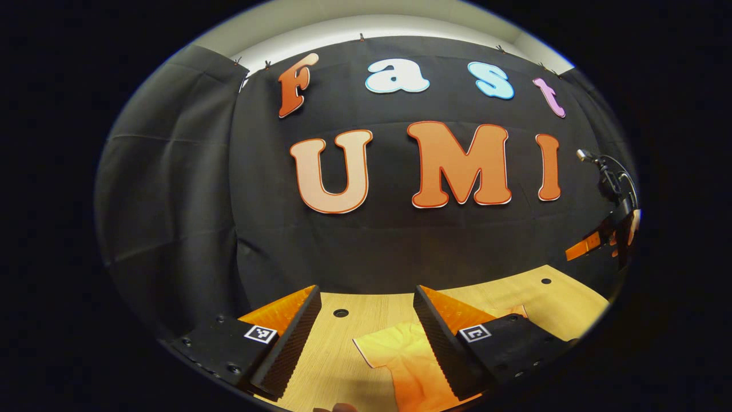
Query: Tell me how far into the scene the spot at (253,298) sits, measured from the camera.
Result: approx. 0.629m
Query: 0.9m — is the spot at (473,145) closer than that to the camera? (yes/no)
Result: yes
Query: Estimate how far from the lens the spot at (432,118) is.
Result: approx. 0.521m
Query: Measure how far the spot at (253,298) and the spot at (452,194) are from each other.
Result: approx. 0.950m
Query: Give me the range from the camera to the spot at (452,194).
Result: approx. 0.550m
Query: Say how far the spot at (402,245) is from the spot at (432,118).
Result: approx. 0.523m
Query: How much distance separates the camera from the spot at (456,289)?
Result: approx. 0.628m
